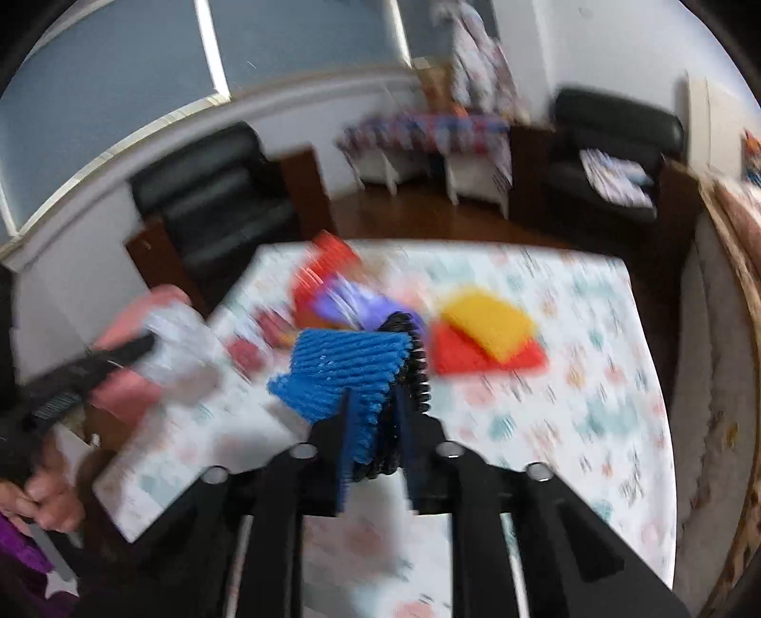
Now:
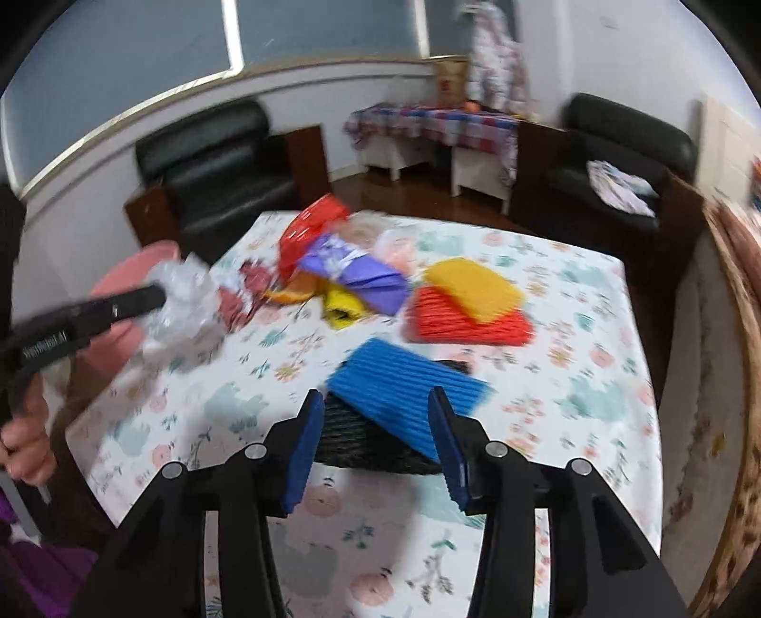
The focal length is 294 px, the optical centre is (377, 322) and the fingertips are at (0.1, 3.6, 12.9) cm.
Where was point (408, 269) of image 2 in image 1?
[420, 302]
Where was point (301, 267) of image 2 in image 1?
[313, 311]
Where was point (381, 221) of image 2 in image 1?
[387, 255]
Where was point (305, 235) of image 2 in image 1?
[313, 277]
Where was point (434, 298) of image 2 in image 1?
[448, 332]
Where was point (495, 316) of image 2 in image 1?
[509, 345]
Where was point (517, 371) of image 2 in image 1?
[534, 399]
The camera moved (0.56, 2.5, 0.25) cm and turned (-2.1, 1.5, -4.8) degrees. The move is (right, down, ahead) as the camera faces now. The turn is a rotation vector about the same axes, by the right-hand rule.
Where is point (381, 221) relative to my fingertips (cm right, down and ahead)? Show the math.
In image 1: (387, 255)
Lens distortion: too large to triangulate
Depth by eye ≈ 31.5 cm
Right of the camera ≈ 0.4 cm
Down from the camera ≈ -11.4 cm
Offset = (right, down, depth) − fingertips = (0.4, -11.4, 31.5) − (0.1, 3.6, 12.9) = (0.3, -15.0, 18.6) cm
Is that point where the fingertips would close? no
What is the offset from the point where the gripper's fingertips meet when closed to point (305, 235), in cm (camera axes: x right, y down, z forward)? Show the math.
In image 1: (313, 277)
Lens distortion: too large to triangulate
Depth by eye ≈ 24.6 cm
Right of the camera ≈ -6.4 cm
Down from the camera ≈ -7.8 cm
Offset = (right, down, depth) − fingertips = (-6.4, -7.8, 24.6) − (0.1, 3.6, 12.9) = (-6.5, -11.4, 11.7) cm
Is that point where the fingertips would close? no
